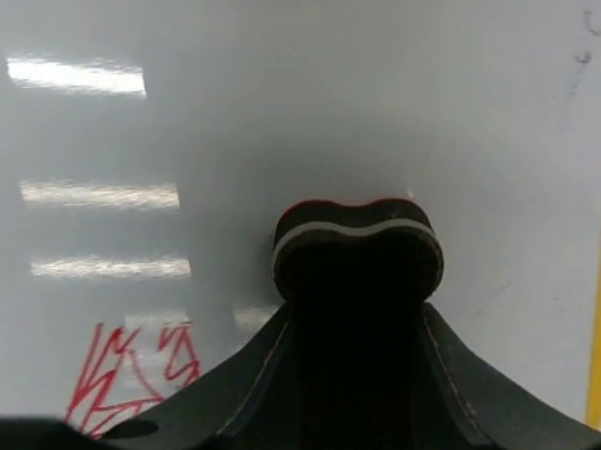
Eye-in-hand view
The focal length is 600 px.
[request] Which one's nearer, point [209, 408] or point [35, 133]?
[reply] point [209, 408]
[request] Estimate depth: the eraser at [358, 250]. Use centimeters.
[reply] 13.5
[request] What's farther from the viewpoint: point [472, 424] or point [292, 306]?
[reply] point [292, 306]
